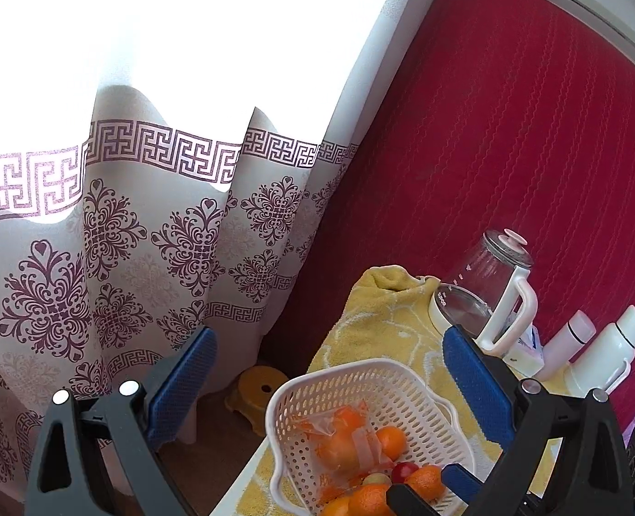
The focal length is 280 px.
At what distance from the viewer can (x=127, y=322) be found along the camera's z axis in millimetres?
387

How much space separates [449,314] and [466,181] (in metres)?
0.515

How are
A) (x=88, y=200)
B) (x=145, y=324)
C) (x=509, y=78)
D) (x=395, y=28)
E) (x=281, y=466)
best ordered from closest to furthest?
(x=281, y=466) < (x=88, y=200) < (x=145, y=324) < (x=395, y=28) < (x=509, y=78)

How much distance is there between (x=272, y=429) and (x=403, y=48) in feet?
3.399

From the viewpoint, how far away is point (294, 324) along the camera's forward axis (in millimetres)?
1084

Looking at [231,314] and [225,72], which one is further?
[231,314]

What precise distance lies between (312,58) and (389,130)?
459 millimetres

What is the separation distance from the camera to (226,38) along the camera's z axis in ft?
0.902

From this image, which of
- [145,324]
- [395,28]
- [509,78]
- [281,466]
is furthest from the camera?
[509,78]

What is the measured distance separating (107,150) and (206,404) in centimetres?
88.5

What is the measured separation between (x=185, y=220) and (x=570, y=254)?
1044mm

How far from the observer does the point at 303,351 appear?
3.576 feet

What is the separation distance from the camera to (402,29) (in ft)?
2.009

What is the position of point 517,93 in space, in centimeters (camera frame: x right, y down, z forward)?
(66.1, -54.4, 63.7)

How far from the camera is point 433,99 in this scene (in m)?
0.758

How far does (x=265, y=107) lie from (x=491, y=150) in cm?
69.8

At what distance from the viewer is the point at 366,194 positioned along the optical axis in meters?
0.891

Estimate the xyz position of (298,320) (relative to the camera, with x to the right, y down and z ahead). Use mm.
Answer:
(-72, 240, 1072)

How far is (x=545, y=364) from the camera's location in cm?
39.7

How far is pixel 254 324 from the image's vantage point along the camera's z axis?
0.698 metres

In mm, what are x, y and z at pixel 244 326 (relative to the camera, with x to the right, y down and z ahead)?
(-187, 174, 689)

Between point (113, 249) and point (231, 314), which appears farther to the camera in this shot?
point (231, 314)

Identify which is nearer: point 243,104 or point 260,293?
point 243,104
